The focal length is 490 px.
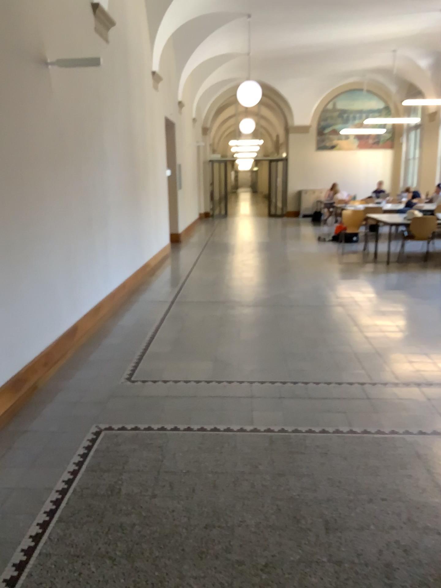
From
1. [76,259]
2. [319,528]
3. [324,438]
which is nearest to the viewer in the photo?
[319,528]

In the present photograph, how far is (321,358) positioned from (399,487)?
1.75 m

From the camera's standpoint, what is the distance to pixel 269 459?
2670mm

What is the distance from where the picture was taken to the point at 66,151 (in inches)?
170

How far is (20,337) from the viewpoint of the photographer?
135 inches

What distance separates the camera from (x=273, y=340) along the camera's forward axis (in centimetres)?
459

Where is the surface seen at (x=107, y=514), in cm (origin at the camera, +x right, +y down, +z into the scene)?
(-51, 104, 226)

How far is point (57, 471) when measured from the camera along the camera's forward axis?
8.50 ft

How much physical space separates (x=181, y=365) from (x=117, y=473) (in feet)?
4.99

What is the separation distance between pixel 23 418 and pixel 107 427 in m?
0.60

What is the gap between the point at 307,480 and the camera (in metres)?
2.48

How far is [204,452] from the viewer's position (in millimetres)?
2740

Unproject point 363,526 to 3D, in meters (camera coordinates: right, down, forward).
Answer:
(0.63, 1.04, 2.16)

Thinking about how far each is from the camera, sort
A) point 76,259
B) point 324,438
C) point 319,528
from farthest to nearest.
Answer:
point 76,259
point 324,438
point 319,528

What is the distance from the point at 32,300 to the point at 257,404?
1788 millimetres

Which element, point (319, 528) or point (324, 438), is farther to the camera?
point (324, 438)

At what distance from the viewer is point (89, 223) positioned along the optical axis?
4.93 metres

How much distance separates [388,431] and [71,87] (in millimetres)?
3850

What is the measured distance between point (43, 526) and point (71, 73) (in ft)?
12.4

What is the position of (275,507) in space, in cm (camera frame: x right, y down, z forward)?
(26, 102, 229)

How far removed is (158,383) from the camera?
12.1 feet
